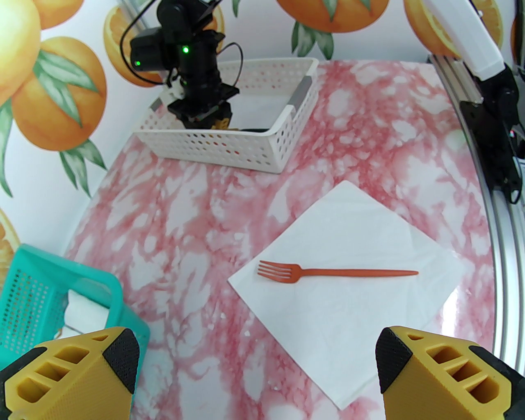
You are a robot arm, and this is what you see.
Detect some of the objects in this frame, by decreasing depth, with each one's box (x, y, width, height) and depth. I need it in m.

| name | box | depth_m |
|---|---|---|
| white napkin | [64, 290, 45, 44] | 0.322 |
| orange fork | [258, 260, 161, 23] | 0.306 |
| white napkin | [229, 181, 235, 228] | 0.256 |

